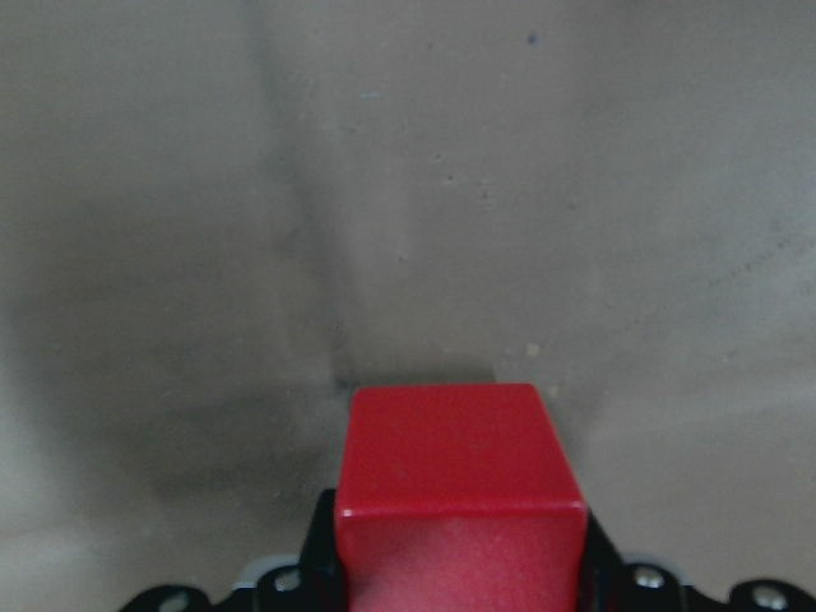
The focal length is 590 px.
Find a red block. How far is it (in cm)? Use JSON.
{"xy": [460, 517], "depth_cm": 12.0}
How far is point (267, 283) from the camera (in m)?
0.157
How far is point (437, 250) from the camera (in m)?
0.157
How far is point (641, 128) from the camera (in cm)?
15.0
